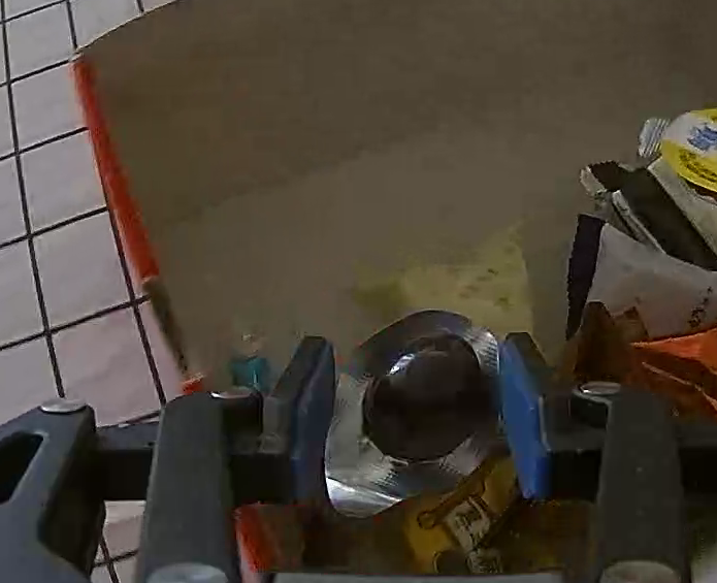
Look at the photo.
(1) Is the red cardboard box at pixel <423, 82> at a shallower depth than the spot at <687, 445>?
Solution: no
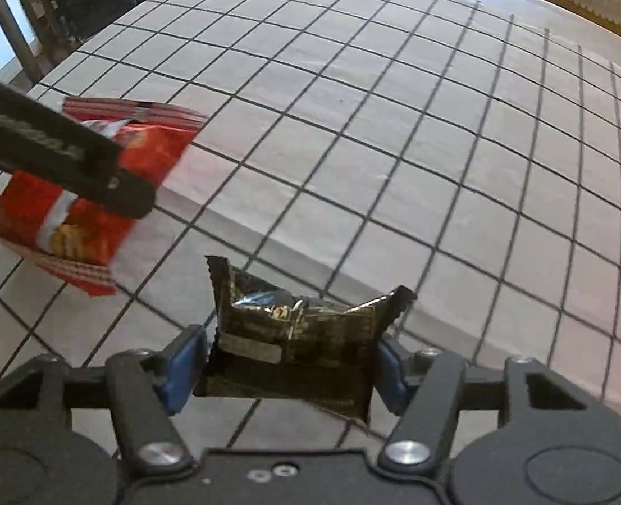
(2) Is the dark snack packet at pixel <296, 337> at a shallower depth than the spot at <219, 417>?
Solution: yes
